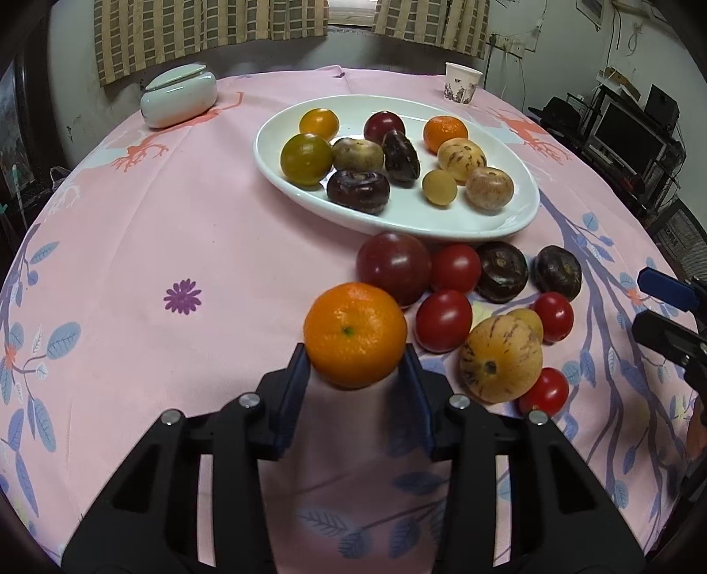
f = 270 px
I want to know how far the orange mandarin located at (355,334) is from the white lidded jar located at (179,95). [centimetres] 43.2 cm
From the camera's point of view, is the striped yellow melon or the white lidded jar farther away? the white lidded jar
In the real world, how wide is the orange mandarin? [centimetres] 4.3 cm
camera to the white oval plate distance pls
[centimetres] 18.9 cm
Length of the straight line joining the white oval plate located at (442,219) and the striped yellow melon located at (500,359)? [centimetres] 11.9 cm
